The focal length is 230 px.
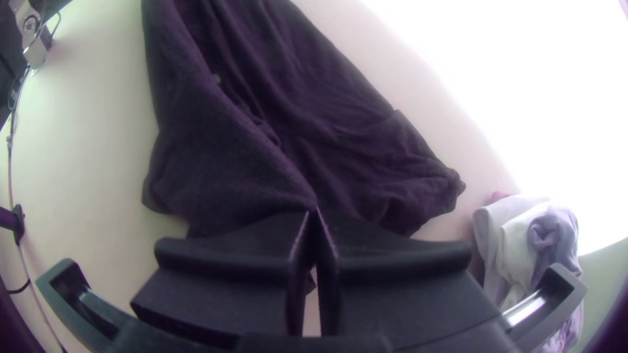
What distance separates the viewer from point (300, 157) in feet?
0.641

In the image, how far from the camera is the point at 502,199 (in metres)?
0.215

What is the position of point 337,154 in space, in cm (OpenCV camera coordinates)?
(2.1, 0.4, 20.4)

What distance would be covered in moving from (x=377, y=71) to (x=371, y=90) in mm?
55

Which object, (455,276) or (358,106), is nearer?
(455,276)

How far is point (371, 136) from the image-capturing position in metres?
0.215

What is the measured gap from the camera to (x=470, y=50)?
444 mm

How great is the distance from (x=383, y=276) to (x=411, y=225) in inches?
6.88

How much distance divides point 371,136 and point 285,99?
91mm

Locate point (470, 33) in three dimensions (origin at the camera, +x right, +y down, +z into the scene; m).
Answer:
(0.400, -0.302, 0.417)

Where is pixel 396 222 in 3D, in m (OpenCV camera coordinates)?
(0.071, 0.063, 0.180)

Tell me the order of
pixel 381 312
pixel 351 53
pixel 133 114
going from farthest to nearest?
pixel 351 53 → pixel 133 114 → pixel 381 312

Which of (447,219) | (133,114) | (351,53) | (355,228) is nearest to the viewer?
(355,228)

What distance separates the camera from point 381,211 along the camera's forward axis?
171 millimetres

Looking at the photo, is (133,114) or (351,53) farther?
(351,53)

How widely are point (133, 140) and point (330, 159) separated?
0.655 feet

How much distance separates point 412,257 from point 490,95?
54.2 cm

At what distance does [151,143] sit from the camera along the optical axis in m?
0.176

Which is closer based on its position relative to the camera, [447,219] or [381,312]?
[381,312]

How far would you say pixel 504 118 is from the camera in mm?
376

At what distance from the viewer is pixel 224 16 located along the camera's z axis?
23.1 centimetres

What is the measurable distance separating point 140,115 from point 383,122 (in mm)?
259

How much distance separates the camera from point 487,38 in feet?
1.265
